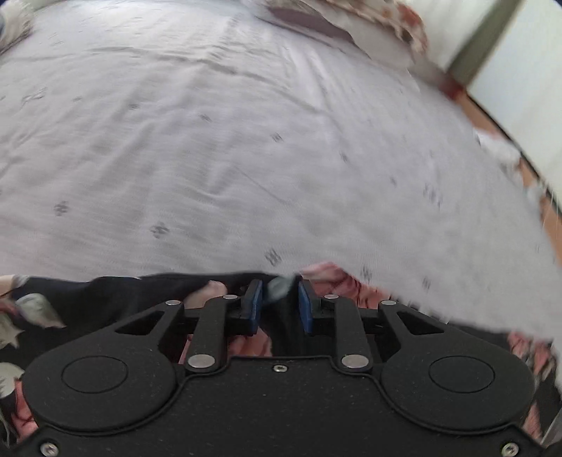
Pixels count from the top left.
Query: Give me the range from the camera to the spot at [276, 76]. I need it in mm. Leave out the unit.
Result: 407
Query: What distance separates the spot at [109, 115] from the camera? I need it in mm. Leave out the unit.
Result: 214
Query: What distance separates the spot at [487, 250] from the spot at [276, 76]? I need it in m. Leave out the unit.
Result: 0.476
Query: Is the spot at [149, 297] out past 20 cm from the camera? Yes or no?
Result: no
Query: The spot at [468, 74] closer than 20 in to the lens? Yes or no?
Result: no
